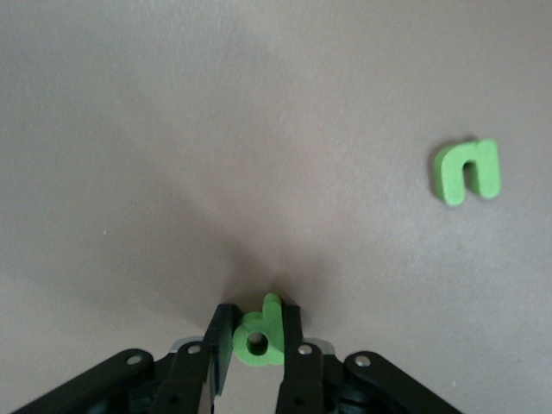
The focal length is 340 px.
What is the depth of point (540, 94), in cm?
13.5
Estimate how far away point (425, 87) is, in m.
0.135
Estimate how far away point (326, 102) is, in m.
0.137
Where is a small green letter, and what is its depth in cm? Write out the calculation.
Pixel: (478, 154)
Opposite edges: (435, 178), (498, 167)
Apparent size = sqrt((498 - 435)^2 + (178 - 167)^2) = 64 px
True size ≈ 2.5 cm
Depth = focal length * true size / apparent size = 340 * 2.5 / 64 = 13.3 cm
